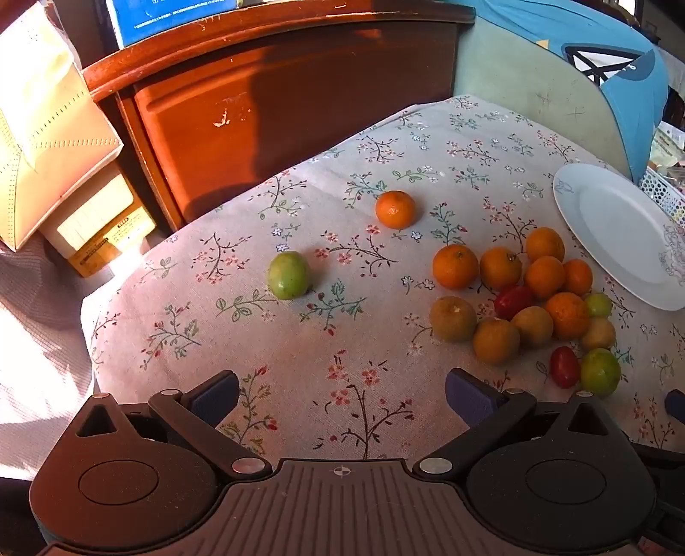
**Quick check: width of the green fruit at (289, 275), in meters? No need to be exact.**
Approx. 0.03 m

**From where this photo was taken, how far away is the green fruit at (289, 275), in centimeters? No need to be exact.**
Approx. 20 cm

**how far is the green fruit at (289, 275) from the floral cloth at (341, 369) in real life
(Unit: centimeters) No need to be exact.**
Approx. 7 cm

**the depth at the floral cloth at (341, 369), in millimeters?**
Approx. 181 mm

